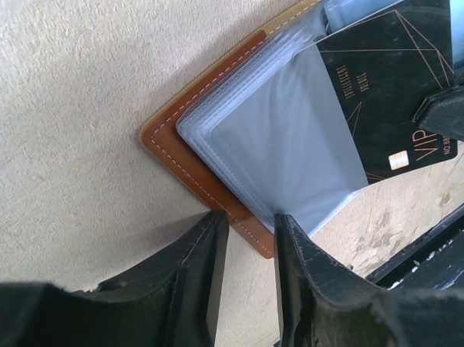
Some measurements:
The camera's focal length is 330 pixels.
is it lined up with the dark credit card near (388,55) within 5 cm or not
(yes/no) No.
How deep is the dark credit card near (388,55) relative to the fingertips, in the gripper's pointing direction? Roughly 2.8 cm ahead of the tips.
